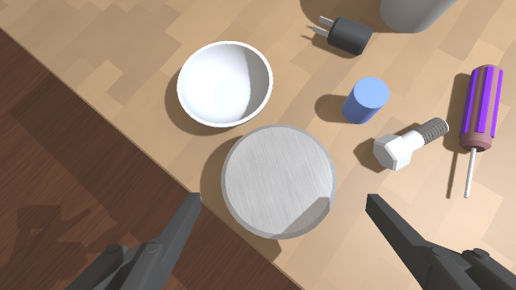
Measured against the claw, the screwdriver near (480, 113) lies right.
Compared with the fingertips, the cylinder near (365, 100) sits off to the side by 67 mm to the right.
Measured from the fingertips, the can near (278, 181) is 32 mm away.
Comparing distances from the fingertips to the bolt near (402, 147) and to the bowl near (225, 84), the shorter one belongs to the bolt.
In the pointing direction, the distance still to close between the jaws and the cylinder near (365, 100) is 64 mm.
